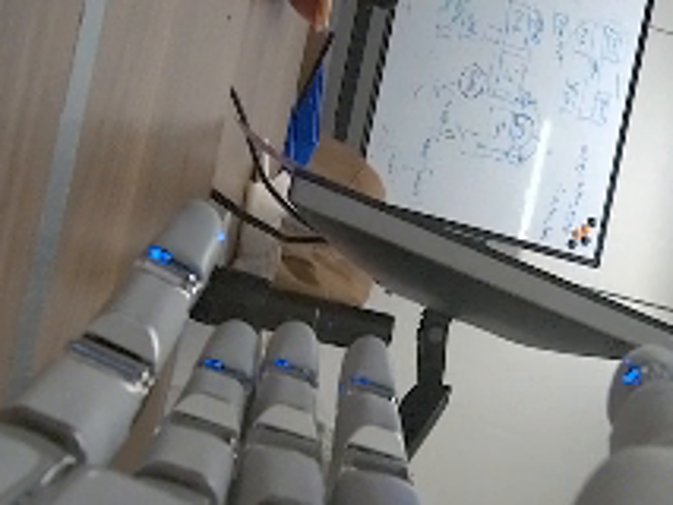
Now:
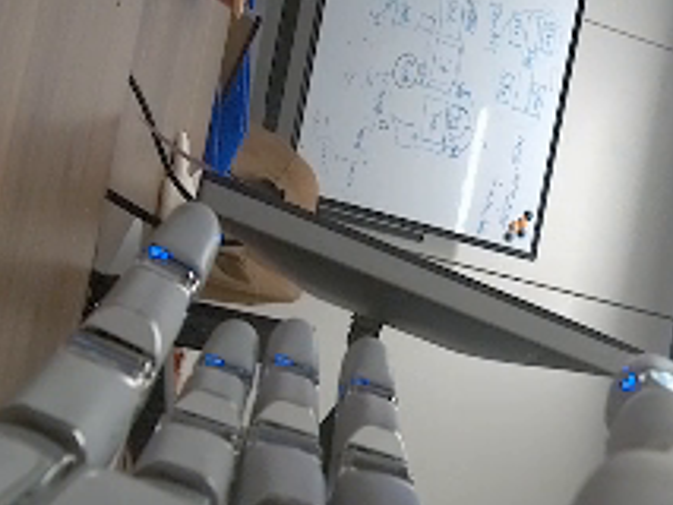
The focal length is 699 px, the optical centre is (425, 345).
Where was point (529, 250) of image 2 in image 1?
[592, 257]
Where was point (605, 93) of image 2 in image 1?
[672, 99]
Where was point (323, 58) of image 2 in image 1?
[392, 70]
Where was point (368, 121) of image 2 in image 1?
[434, 131]
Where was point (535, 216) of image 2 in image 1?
[599, 222]
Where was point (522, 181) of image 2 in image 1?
[586, 188]
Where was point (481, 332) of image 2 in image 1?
[547, 322]
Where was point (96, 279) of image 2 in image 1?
hidden
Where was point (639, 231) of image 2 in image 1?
out of view
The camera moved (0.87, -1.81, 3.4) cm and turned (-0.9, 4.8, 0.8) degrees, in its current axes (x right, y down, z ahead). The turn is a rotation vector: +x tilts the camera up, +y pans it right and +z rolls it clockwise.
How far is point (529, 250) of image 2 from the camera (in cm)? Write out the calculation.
Match in image 1: (592, 257)
Lens distortion: small, but non-square pixels can throw off triangulation
Estimated depth ≈ 213.2 cm
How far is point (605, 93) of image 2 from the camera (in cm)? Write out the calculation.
Match in image 1: (672, 99)
Lens distortion: small, but non-square pixels can throw off triangulation
Estimated depth ≈ 240.1 cm
